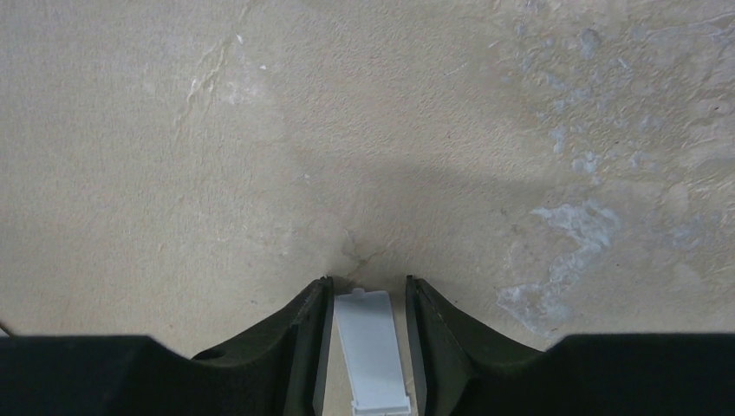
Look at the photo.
For this image, is the camera closer to the surface at (626, 124) or not, when compared with the small white battery cover at (372, 346)?
yes
Estimate the distance between the camera and the surface at (185, 96). Roughly is fine.
~14 centimeters
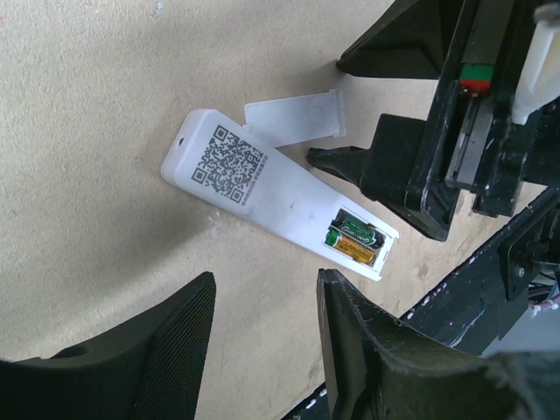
For this image, is the camera closer to the surface at (445, 249) or not, when compared with the surface at (212, 201)?
no
Estimate the distance between the camera and the white remote control at (265, 189). Roughly is fine.
~17 centimeters
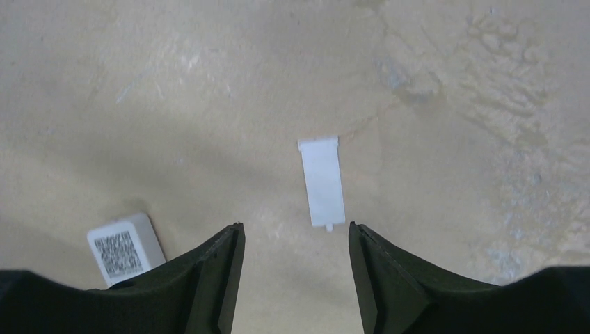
Estimate the distance between the camera and the surface at (445, 278). Roughly is fine.
~8 centimeters
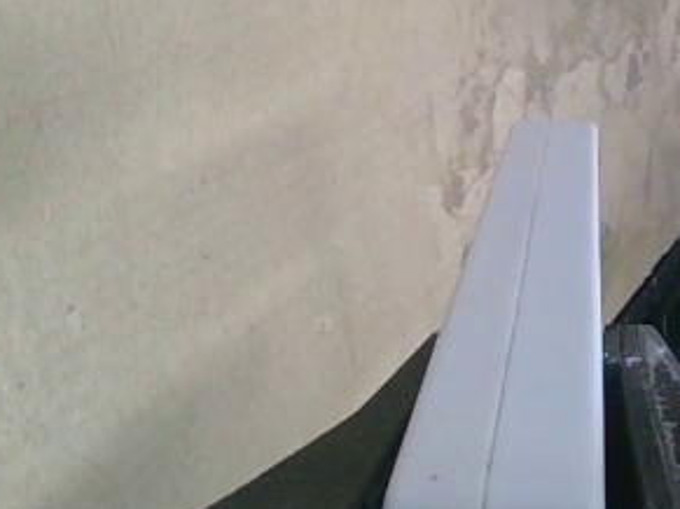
Estimate the distance between the camera and the surface at (340, 440). Roughly is fine.
~10 centimeters
